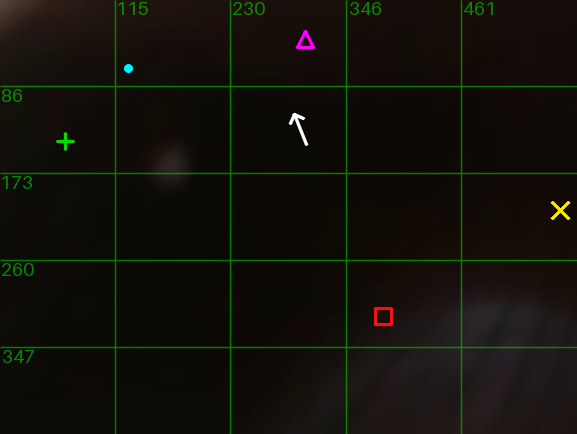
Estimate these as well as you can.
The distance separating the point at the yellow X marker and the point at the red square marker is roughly 2.5 centimeters.
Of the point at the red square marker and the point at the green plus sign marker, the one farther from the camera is the point at the red square marker.
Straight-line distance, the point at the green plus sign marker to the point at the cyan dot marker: 1.0 centimeters.
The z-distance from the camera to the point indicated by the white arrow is 12.4 centimeters.
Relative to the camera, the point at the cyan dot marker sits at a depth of 11.1 centimeters.
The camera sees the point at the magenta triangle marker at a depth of 11.9 centimeters.
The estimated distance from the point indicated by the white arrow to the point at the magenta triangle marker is 1.0 centimeters.
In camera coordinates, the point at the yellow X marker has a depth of 12.9 centimeters.
